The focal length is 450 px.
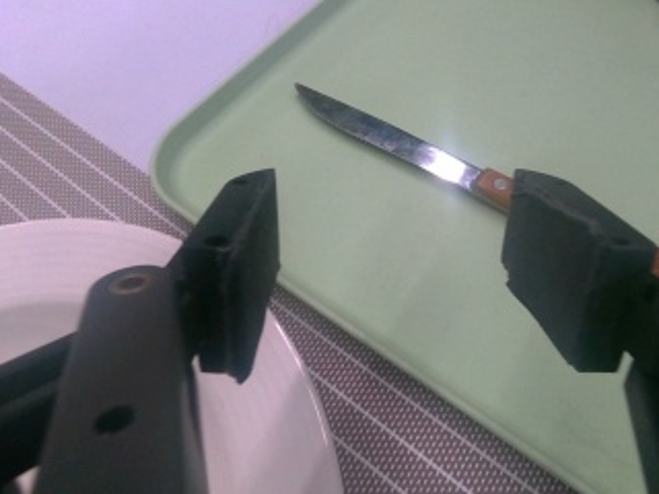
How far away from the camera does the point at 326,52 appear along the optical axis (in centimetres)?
24.8

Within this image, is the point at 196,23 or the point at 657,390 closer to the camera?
the point at 657,390

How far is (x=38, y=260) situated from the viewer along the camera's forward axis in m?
0.168

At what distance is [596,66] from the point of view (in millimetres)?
223

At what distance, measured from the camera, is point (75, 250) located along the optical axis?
0.548ft

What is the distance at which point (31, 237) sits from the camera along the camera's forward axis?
6.70 inches

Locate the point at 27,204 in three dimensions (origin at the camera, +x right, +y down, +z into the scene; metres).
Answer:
(-0.143, -0.020, 0.223)

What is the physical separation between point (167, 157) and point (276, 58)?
0.268 feet

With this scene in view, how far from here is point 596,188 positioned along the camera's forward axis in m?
0.187

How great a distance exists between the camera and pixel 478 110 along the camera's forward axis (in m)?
0.216

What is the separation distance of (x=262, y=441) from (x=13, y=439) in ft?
0.243

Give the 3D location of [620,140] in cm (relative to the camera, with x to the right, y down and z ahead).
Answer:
(13.6, -5.0, 19.8)

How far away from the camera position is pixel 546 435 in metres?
0.144

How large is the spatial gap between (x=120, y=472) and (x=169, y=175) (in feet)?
0.601

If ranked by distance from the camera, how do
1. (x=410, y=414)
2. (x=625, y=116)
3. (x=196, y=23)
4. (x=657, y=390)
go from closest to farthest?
(x=657, y=390) < (x=410, y=414) < (x=625, y=116) < (x=196, y=23)

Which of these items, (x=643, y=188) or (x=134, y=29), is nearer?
(x=643, y=188)

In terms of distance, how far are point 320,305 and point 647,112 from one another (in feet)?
0.606

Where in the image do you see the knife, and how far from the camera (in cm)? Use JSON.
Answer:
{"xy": [412, 149], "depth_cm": 20.4}
